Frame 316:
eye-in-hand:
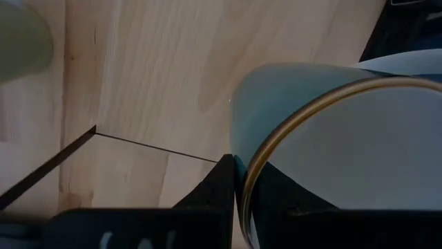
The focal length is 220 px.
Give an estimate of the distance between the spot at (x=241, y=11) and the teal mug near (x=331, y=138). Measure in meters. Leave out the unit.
0.150
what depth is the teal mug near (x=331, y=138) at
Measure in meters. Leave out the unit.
0.134
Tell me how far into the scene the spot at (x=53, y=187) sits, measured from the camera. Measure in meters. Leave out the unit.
0.310
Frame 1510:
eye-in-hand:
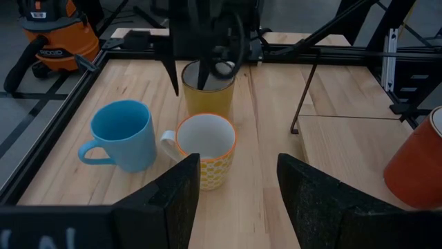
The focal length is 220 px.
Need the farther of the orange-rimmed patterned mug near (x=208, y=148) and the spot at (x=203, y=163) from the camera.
orange-rimmed patterned mug near (x=208, y=148)
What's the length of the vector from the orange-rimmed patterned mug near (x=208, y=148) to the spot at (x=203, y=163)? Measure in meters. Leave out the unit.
0.059
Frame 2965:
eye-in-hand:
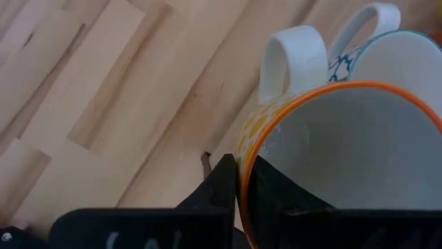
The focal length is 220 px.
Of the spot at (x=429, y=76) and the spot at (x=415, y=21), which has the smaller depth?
spot at (x=429, y=76)
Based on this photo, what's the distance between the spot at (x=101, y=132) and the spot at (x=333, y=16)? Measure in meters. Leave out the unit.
0.313
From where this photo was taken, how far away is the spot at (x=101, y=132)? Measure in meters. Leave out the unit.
0.274
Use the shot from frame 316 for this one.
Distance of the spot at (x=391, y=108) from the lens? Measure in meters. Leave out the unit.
0.117
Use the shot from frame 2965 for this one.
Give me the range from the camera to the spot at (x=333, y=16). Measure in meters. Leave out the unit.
0.263
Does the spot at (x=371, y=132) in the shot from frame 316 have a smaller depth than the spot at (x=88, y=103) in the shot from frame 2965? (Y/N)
Y
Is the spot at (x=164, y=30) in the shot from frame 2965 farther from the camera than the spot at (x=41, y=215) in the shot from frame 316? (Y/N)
N
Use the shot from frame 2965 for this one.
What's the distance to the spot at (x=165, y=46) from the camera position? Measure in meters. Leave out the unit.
0.278
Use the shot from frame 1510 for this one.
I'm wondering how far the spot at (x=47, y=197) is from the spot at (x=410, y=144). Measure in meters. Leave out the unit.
0.543
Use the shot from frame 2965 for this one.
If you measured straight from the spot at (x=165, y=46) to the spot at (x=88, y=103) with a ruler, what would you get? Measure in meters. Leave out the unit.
0.116
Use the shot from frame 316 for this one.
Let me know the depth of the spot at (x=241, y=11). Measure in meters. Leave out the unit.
0.213
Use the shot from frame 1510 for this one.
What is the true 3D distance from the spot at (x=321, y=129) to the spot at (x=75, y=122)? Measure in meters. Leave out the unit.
0.492
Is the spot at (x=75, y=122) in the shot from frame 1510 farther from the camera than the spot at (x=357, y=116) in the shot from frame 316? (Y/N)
Y
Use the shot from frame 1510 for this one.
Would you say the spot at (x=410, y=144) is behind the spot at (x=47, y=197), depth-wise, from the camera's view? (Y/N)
N
